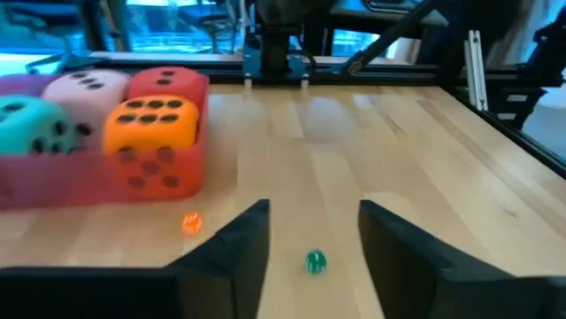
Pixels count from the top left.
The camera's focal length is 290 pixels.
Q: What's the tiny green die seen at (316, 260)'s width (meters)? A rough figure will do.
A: 0.02 m
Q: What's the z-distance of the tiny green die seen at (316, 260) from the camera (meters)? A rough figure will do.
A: 0.24 m
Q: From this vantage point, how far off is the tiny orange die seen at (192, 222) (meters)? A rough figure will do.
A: 0.27 m
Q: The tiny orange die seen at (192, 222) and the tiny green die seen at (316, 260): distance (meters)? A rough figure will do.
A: 0.12 m
